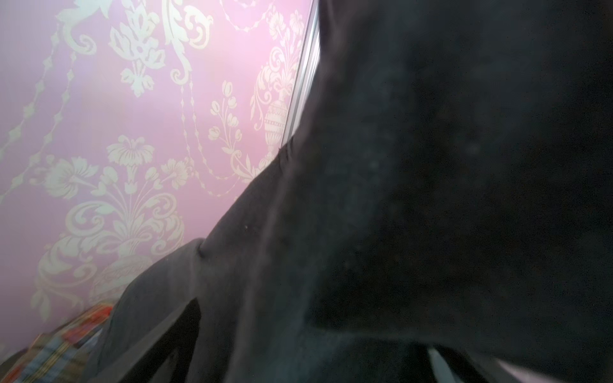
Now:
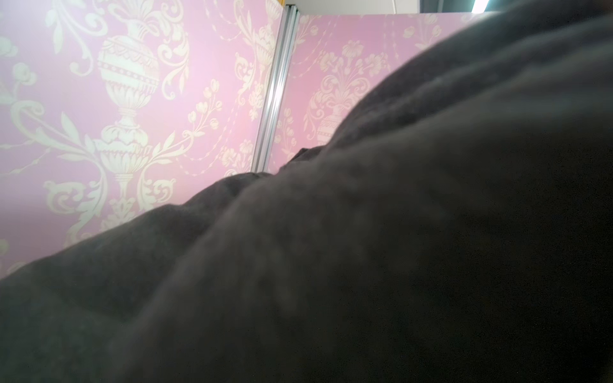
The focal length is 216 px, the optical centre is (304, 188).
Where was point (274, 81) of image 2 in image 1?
out of view
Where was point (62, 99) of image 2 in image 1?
out of view
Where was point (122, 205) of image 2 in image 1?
[140, 17]
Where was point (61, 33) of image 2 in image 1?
out of view
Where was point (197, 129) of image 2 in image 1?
out of view
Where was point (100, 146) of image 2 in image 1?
out of view
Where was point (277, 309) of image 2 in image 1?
moved
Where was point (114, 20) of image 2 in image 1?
out of view
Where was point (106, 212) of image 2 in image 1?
[117, 17]
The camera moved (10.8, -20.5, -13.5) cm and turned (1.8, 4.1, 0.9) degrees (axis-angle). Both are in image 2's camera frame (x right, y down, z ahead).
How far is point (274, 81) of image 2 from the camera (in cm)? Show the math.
Match in image 1: out of view, so can't triangulate
Depth ≈ 59.3 cm
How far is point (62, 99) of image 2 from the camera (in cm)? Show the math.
Match in image 1: out of view, so can't triangulate
Depth ≈ 28.5 cm
